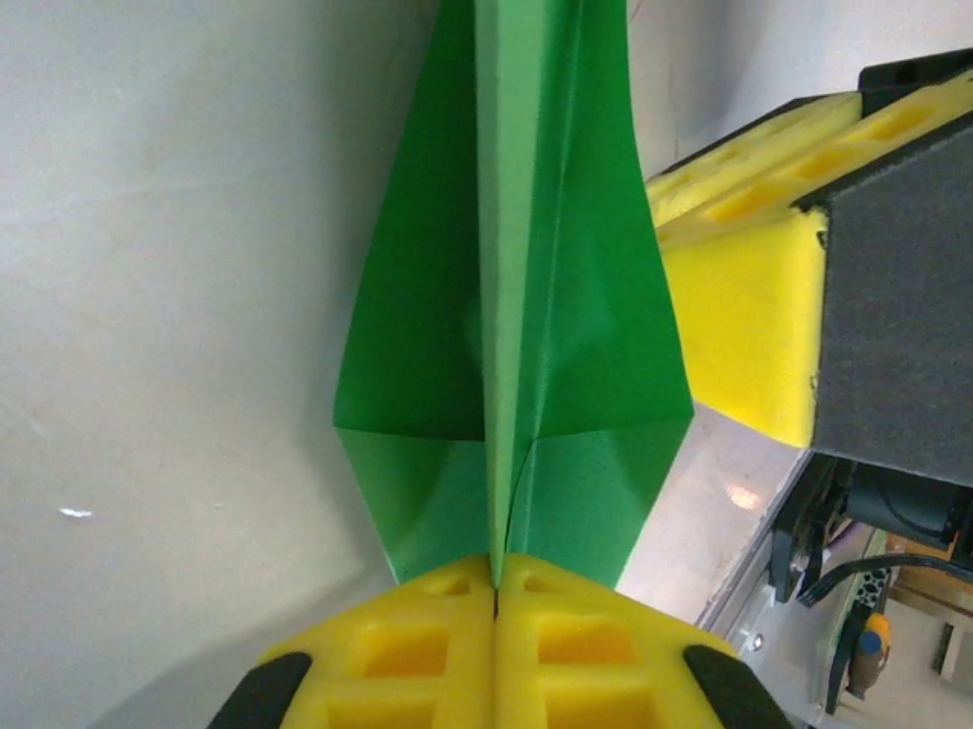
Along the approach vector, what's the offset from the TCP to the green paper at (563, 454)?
14 mm
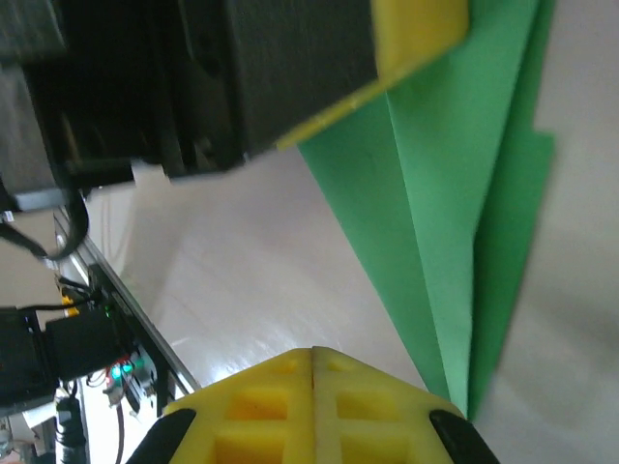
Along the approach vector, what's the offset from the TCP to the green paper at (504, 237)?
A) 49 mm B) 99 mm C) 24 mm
C) 24 mm
